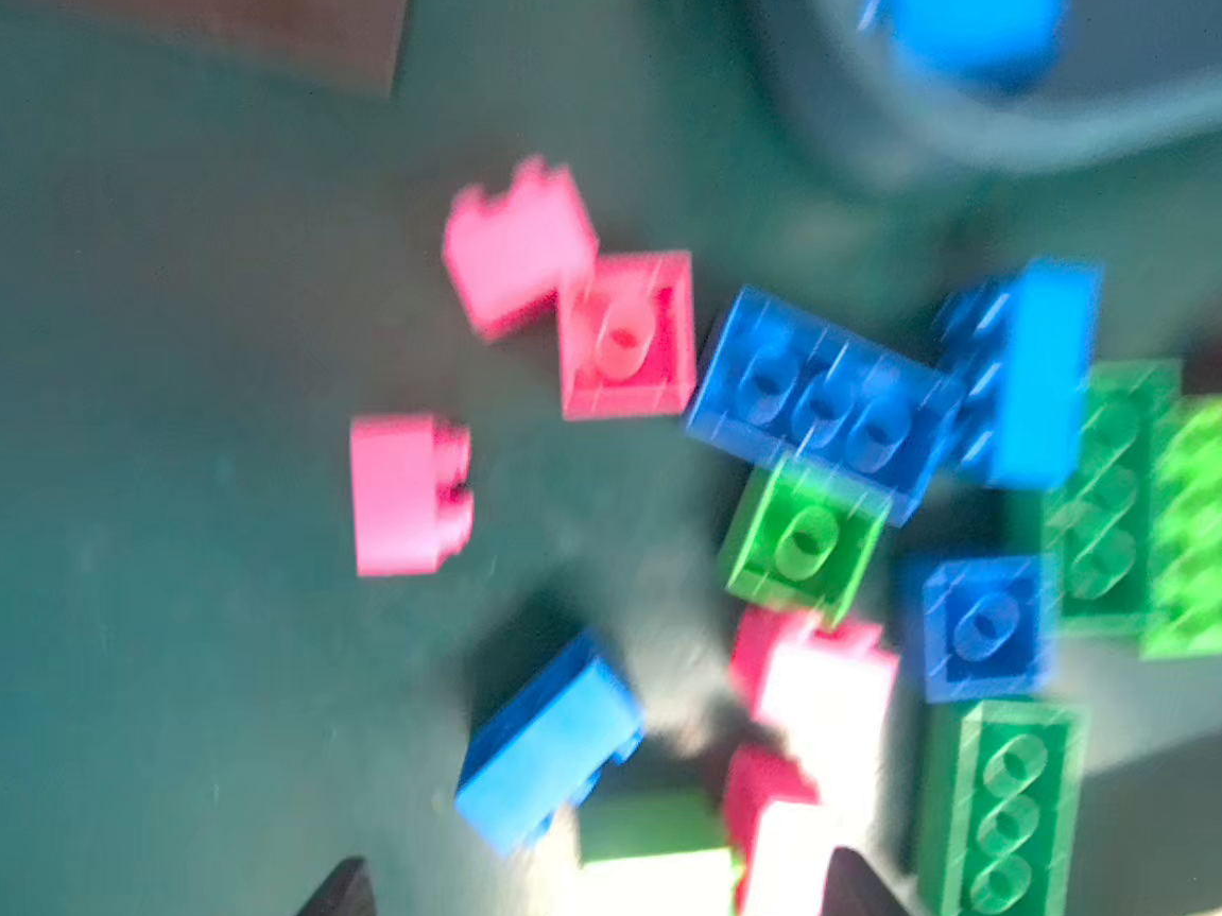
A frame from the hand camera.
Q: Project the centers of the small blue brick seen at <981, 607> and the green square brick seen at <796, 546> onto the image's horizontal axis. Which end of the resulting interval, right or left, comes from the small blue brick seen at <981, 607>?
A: right
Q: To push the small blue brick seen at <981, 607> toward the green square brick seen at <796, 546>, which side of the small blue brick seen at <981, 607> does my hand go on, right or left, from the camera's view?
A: right
